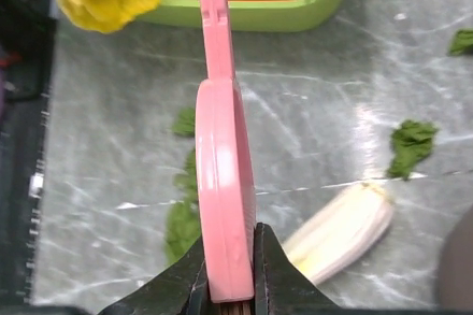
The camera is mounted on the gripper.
the pink dustpan at (x=224, y=163) lateral position vs fingertips = left: 0.2 centimeters
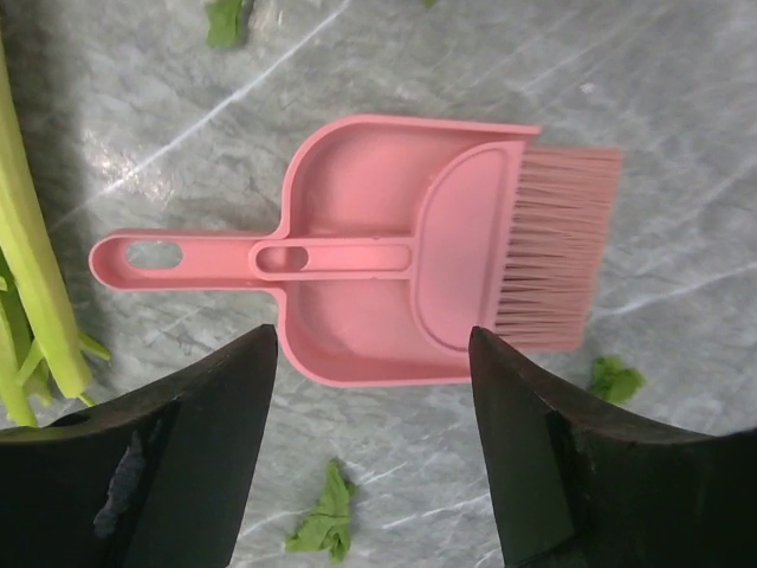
the pink dustpan at (x=380, y=265) lateral position vs fingertips = right: 0.1 centimeters
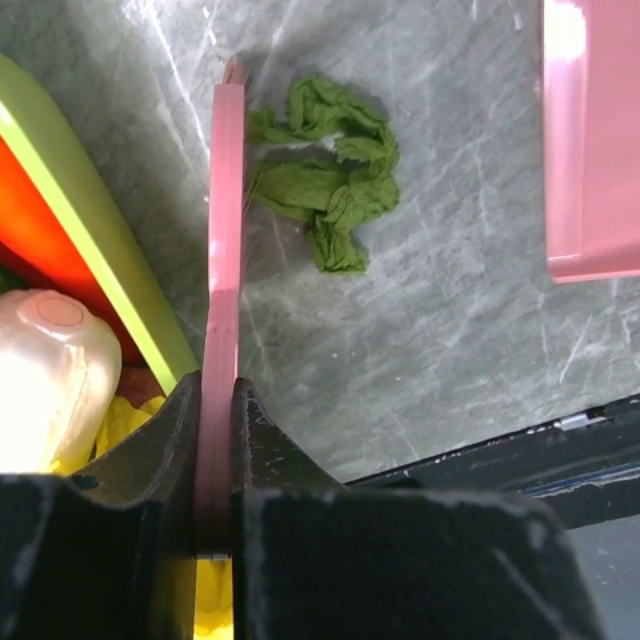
the green vegetable tray at (x=24, y=114) lateral position vs fingertips = left: 7.6 centimeters
